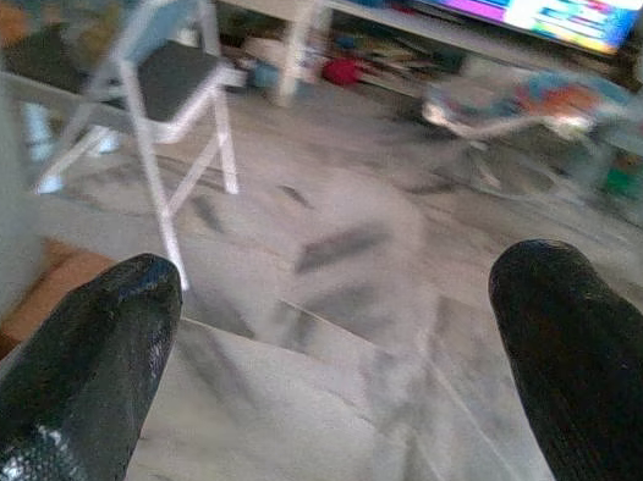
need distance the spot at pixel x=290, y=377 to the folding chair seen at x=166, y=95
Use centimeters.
59.6 cm.
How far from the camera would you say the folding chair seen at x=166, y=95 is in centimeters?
92.5 cm.
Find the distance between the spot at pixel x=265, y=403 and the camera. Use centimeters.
92.9 cm.
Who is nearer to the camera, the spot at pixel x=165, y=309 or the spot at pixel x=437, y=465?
The spot at pixel x=165, y=309.
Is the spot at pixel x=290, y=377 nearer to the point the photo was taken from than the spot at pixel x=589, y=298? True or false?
False.
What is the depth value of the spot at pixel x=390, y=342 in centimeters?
111.5 cm.
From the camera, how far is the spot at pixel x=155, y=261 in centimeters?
9.6 cm.
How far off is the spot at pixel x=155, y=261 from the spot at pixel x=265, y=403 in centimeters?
89.0 cm.
